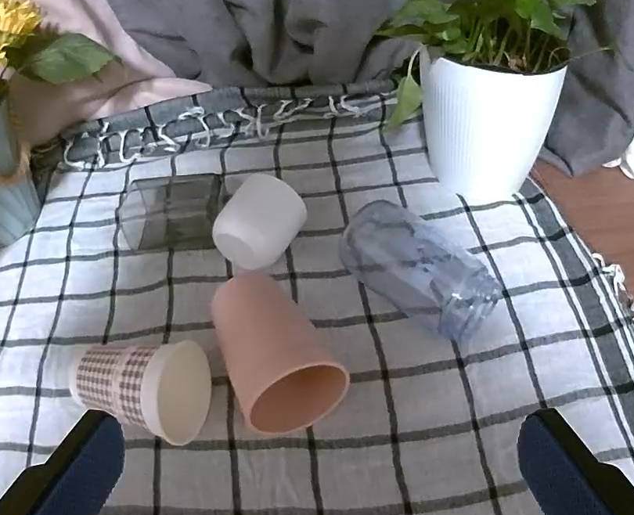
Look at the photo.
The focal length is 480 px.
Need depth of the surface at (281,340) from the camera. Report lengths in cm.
~30.5 cm

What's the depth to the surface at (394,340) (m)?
~0.375 m

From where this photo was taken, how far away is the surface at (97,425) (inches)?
~3.7 in

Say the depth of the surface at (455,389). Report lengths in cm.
~34.0 cm

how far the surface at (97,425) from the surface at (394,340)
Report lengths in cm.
~30.3 cm

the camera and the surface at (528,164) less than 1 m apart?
yes

